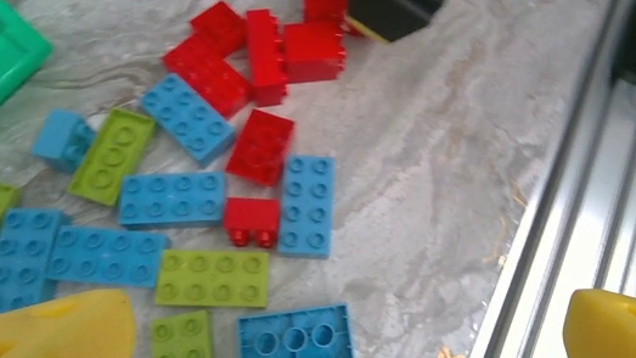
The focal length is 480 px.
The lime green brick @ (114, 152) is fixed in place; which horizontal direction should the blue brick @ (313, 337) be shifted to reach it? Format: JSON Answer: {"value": "left"}
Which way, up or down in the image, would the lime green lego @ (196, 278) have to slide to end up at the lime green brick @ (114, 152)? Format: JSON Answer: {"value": "up"}
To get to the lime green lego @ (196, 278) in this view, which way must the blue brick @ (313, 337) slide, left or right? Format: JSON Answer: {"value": "left"}
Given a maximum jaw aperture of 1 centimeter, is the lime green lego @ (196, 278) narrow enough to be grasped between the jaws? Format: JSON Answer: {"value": false}
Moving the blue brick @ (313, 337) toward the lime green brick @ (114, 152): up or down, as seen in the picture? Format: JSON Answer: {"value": "up"}
